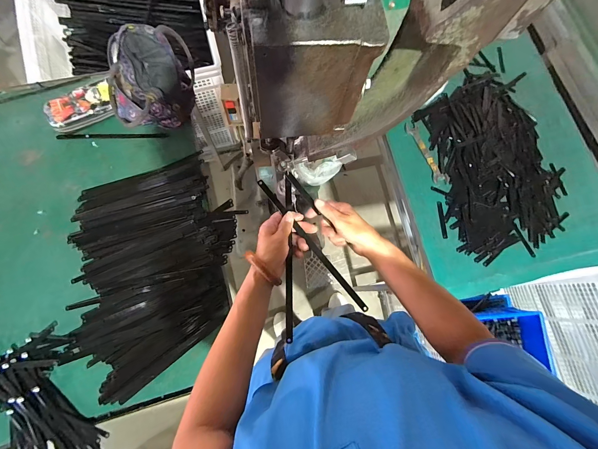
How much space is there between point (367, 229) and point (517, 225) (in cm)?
57.8

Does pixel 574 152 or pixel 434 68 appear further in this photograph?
pixel 574 152

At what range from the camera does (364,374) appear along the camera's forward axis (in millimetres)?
318

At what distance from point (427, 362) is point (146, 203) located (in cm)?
74.4

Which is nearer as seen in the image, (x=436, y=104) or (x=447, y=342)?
(x=447, y=342)

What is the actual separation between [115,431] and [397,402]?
67.52 inches

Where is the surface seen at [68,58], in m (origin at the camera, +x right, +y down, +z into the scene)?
(-1.106, -0.798, 1.292)

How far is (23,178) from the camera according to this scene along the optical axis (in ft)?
2.474

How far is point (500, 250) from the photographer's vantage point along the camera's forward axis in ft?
2.359

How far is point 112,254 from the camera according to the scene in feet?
2.299

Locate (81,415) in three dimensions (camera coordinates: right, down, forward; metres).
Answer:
(-0.509, 0.446, 0.629)

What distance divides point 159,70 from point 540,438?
3.458ft

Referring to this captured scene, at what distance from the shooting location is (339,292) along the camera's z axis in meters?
1.503

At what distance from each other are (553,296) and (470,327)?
1.288 metres

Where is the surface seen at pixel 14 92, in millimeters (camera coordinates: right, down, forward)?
(-846, -391, 801)

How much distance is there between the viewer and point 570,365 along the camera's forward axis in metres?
1.226

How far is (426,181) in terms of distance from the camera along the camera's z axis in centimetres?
76.3

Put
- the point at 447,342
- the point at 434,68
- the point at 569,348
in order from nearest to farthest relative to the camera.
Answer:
the point at 434,68 → the point at 447,342 → the point at 569,348

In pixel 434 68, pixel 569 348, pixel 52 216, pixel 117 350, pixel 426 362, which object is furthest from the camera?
pixel 569 348

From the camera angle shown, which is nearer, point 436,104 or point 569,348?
point 436,104

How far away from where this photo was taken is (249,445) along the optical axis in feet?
0.899

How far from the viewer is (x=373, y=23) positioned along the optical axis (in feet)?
0.663

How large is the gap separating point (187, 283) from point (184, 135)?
433 mm
